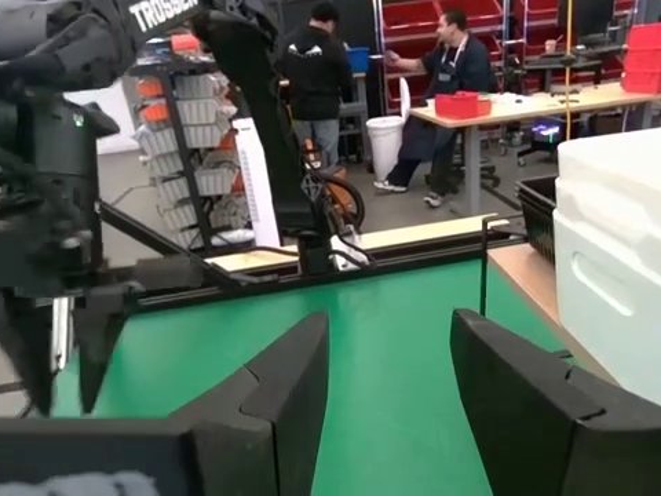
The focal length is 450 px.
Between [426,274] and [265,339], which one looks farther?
[426,274]

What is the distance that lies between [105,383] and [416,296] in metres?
0.42

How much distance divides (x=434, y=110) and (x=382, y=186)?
3.588ft

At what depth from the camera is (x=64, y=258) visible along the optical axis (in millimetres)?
261

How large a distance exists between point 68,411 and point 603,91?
2.99 m

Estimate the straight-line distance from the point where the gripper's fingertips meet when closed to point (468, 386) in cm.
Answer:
2.4

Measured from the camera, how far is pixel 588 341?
0.27m

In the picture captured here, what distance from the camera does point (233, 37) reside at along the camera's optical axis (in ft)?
1.63

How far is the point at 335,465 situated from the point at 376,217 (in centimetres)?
273.9

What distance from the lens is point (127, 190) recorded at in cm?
411.0

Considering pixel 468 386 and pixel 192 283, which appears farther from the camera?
pixel 192 283

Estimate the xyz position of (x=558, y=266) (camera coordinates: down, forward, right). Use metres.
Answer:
(0.013, 0.293, 0.154)

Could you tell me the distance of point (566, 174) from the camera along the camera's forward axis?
0.887ft

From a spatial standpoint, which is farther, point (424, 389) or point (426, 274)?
point (426, 274)

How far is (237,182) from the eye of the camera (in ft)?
9.00

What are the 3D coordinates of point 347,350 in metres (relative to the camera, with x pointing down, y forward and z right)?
(0.126, 0.546, 0.022)

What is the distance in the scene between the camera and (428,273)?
27.47 inches

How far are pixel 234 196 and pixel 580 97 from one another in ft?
6.95

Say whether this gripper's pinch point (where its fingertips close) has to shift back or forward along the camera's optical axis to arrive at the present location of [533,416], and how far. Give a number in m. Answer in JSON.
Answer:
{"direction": "back", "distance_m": 0.042}

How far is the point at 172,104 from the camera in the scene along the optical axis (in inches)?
93.23

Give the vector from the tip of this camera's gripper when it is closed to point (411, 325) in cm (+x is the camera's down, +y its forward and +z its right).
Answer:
(8.3, 46.8, 9.1)

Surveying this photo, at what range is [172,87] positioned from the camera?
2.36 meters

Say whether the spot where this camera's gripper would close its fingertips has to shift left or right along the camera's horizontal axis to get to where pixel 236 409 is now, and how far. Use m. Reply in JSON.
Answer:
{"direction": "left", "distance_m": 0.027}

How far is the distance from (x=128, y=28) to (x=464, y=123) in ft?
7.01

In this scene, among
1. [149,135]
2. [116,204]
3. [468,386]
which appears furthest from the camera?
[116,204]

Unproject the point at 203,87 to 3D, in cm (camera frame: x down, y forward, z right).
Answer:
(-88.2, 246.6, -69.7)

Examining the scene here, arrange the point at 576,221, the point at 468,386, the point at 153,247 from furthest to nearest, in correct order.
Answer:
the point at 153,247 → the point at 576,221 → the point at 468,386
